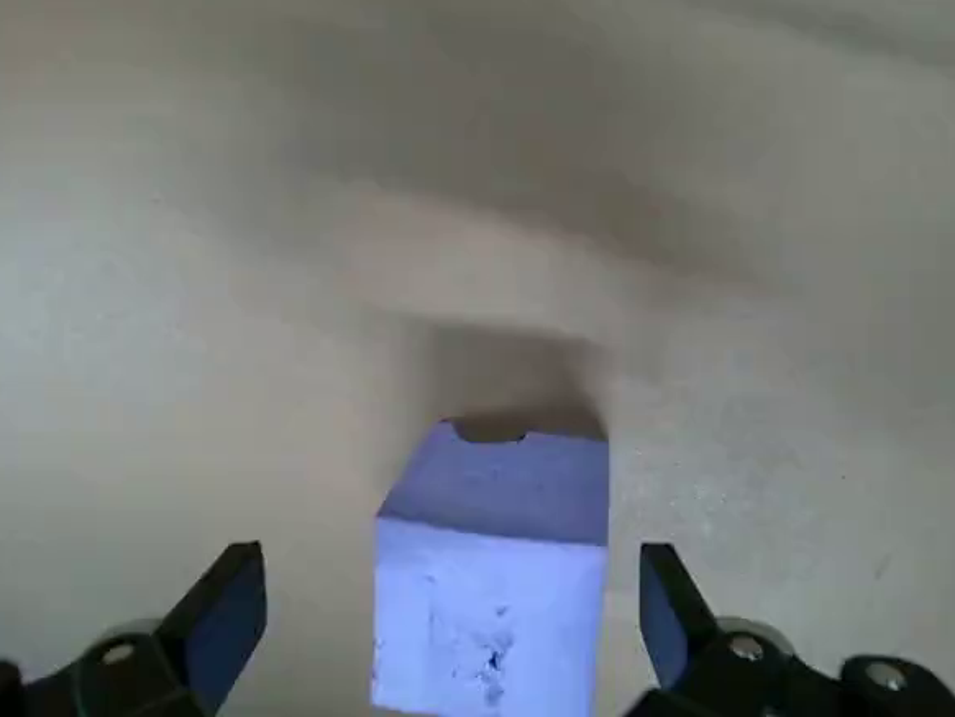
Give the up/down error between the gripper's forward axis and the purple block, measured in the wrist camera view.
down by 0.7 centimetres
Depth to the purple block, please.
14.5 centimetres
